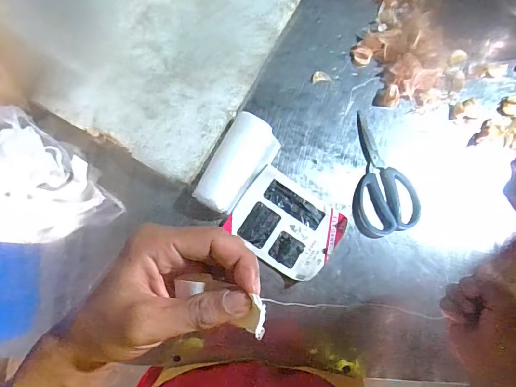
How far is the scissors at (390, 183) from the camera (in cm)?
56.3
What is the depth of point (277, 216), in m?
0.536
